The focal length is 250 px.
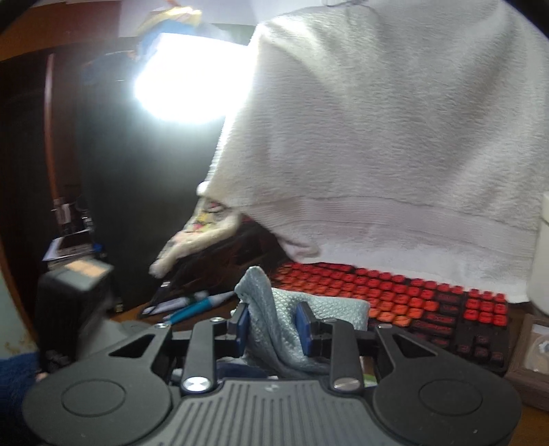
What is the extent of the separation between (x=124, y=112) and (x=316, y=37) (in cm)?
31.7

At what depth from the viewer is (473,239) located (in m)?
0.24

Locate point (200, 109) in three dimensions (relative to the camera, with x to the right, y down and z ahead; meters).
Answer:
(-0.132, -0.268, 0.415)

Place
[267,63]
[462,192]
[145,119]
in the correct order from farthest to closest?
[145,119] → [267,63] → [462,192]

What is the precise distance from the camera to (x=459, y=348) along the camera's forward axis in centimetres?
15.9

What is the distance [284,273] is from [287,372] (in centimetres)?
23.4

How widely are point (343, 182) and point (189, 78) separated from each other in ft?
1.13

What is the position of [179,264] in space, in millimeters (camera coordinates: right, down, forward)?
(-129, 18, 344)

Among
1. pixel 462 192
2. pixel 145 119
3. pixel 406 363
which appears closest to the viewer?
pixel 406 363

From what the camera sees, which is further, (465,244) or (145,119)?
(145,119)

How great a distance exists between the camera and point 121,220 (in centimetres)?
36.7

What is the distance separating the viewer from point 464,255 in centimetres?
25.1

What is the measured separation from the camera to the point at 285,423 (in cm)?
4.5

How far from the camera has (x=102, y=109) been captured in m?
0.30

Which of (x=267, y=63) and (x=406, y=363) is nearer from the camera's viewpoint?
(x=406, y=363)

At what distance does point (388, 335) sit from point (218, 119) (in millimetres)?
486

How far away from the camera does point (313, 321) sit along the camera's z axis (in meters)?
0.10

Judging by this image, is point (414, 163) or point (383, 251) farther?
point (383, 251)

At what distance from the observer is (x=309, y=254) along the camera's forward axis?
365 millimetres

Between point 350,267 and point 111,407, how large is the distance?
31.1 centimetres

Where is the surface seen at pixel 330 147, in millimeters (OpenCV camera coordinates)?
(74, -129, 294)

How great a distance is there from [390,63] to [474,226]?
210 mm

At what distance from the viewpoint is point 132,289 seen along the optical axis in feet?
1.22
